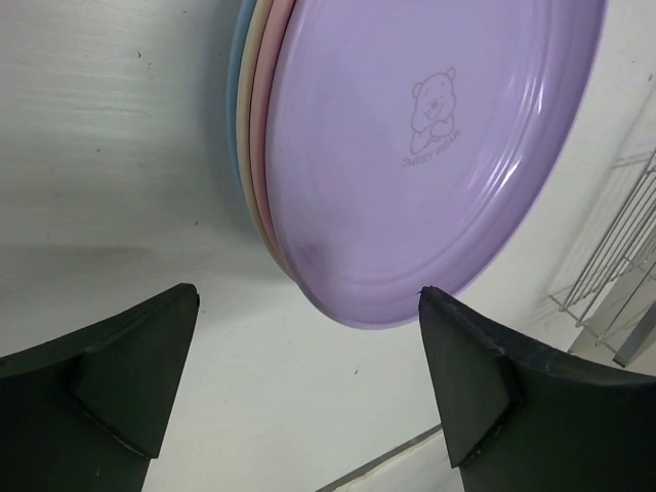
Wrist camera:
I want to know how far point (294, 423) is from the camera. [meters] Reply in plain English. From where the picture was taken, point (294, 423) is about 0.33 m away.
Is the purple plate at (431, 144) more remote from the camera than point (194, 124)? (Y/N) Y.
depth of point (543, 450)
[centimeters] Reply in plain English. Looking through the camera, point (543, 450) is about 7 cm away.
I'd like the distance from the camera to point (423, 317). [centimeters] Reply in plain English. From where the picture was taken, point (423, 317) is about 14 cm away.
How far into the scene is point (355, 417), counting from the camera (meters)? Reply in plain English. Along the camera's viewing axis, point (355, 417) is 0.40 m out.
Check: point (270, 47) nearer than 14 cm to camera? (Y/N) Y.
